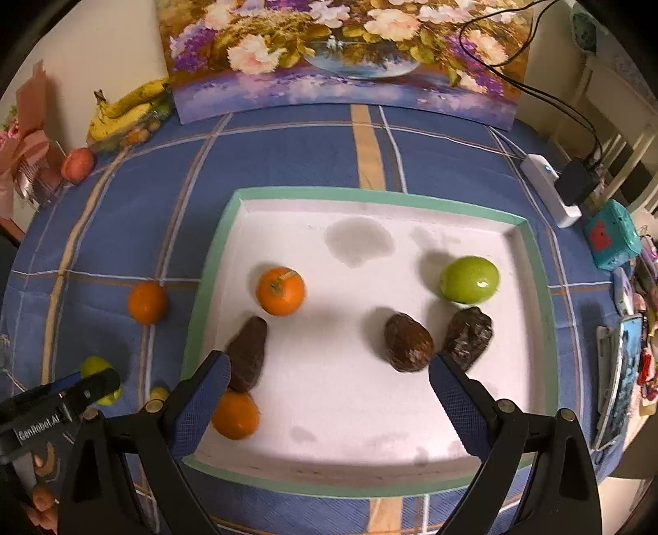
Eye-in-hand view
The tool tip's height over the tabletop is 5 cm.
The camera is 18 cm above the tabletop.
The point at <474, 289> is 3 cm above the tabletop.
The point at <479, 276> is 3 cm above the tabletop.
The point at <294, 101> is 0 cm above the tabletop.
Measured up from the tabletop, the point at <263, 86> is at 3 cm.
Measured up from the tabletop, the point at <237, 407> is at 3 cm.
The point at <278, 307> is 2 cm above the tabletop.
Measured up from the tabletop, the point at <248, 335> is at 2 cm.
